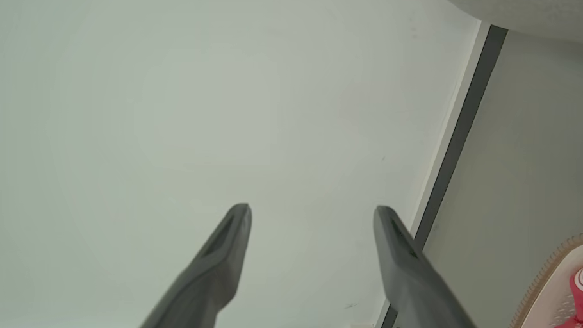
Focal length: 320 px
Can you tell me which is farther away, point <574, 303> or point <215, 125>? Point <215, 125>.
From point <38, 23>, how far is point <541, 307>? 36.6 inches.
Please tell me the depth of point <426, 192> as seen from the camera. 31.7 inches.
Not the pixel distance, the real one: how far is point <467, 10> from point <574, 303>? 15.8 inches.
camera distance: point <541, 307> less than point <582, 75>? Yes.
How far is point <38, 23> from me, looking through this camera? 23.8 inches.
So how far away from us is point <467, 10> in this picture? 14.7 inches.
Straight-line distance, point <426, 192> to point <215, 125>? 21.8 inches.
